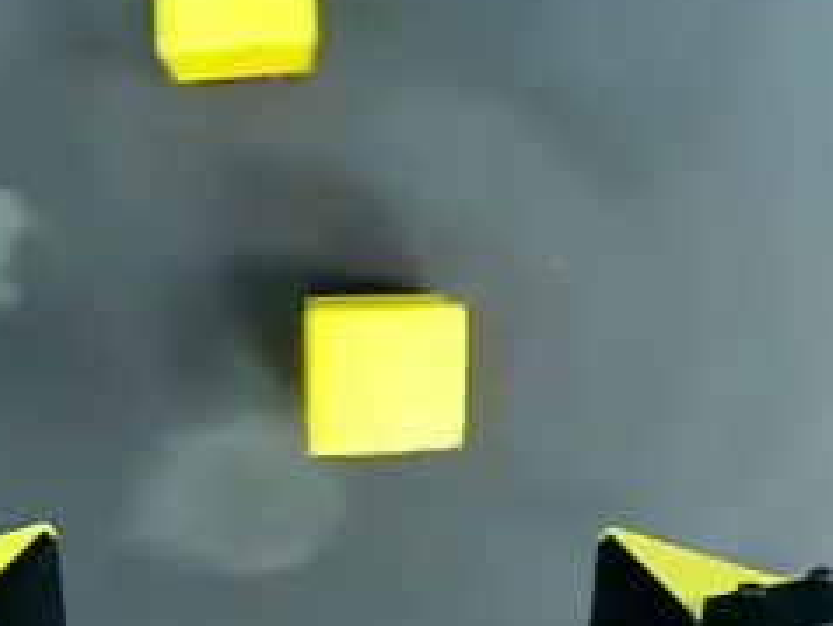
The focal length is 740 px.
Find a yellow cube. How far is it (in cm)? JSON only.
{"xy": [386, 358], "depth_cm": 14.7}
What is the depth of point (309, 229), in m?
0.175
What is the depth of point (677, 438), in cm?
18.5
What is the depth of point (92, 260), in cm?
17.1
